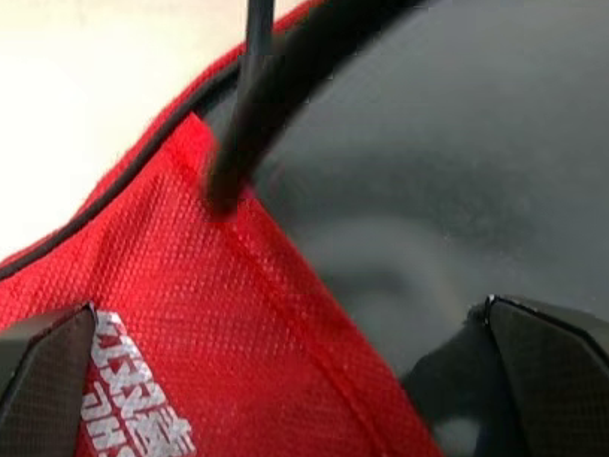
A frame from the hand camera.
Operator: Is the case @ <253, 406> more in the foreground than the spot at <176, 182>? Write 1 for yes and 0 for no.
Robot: 1
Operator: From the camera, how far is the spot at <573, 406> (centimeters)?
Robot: The spot at <573, 406> sits about 7.9 cm away.
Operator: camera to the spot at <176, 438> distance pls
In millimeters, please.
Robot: Estimated at 84 mm.
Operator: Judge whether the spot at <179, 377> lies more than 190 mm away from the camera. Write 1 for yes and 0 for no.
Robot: 0
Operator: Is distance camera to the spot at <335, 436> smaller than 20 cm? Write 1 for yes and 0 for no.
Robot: 1
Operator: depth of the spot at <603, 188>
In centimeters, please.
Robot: Around 12.4 cm.
